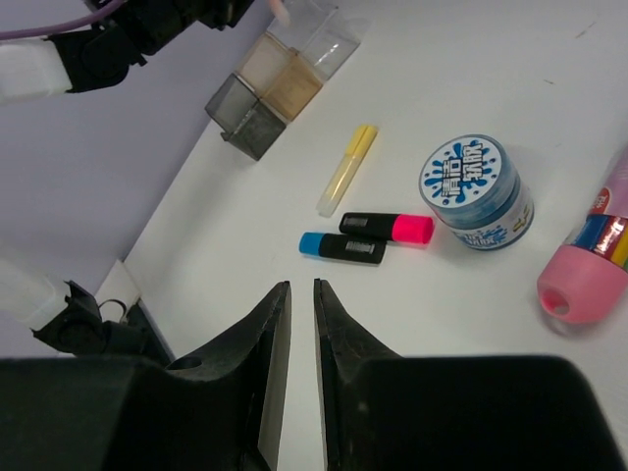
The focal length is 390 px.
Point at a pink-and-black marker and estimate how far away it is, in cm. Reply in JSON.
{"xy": [397, 228], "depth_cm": 35.6}
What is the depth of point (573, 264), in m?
0.228
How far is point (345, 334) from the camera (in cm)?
9.2
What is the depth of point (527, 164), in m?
0.316
